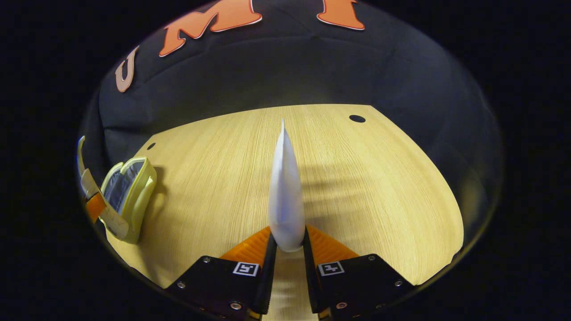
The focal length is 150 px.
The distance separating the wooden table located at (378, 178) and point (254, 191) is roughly 23.5 cm.
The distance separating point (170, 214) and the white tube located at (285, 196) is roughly 29.2 cm.
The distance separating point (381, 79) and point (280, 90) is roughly 39.0 cm.
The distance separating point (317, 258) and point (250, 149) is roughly 30.4 cm.
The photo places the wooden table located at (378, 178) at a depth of 23.1 cm.
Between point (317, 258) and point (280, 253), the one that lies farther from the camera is point (280, 253).
